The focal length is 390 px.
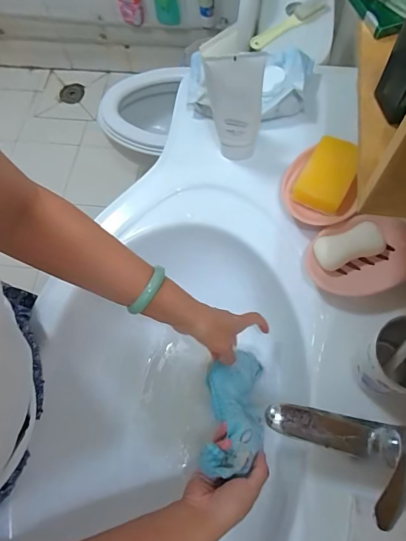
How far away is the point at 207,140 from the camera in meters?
0.649

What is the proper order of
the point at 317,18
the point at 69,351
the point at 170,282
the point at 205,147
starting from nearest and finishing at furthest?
the point at 170,282 < the point at 69,351 < the point at 205,147 < the point at 317,18

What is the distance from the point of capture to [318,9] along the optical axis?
87.2 centimetres

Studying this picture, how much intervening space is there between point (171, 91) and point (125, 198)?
83.8 cm

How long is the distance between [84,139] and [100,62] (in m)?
0.386

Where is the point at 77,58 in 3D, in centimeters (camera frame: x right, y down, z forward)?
(-56.4, -95.7, 177.8)

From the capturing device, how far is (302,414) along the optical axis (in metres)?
0.398

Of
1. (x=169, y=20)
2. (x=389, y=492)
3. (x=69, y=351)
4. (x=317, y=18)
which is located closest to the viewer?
(x=389, y=492)

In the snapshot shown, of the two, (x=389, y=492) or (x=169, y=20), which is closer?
(x=389, y=492)

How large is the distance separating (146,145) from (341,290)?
89.3 centimetres

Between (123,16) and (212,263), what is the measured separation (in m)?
1.376

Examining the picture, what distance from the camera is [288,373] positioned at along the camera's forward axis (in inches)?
23.14

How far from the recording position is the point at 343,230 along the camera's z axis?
1.691ft

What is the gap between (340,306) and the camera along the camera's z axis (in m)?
0.520

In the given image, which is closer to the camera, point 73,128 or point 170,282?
point 170,282

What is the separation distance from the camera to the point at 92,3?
1523 millimetres

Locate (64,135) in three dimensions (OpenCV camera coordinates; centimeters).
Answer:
(-61.1, -59.8, 173.9)

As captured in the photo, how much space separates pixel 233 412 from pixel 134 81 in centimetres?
113.6

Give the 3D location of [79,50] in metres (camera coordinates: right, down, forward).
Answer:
(-0.546, -0.977, 1.741)

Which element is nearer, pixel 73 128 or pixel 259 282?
pixel 259 282

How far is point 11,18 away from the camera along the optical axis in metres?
1.654

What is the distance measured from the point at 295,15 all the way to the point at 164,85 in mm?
535

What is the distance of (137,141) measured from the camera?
3.983 ft
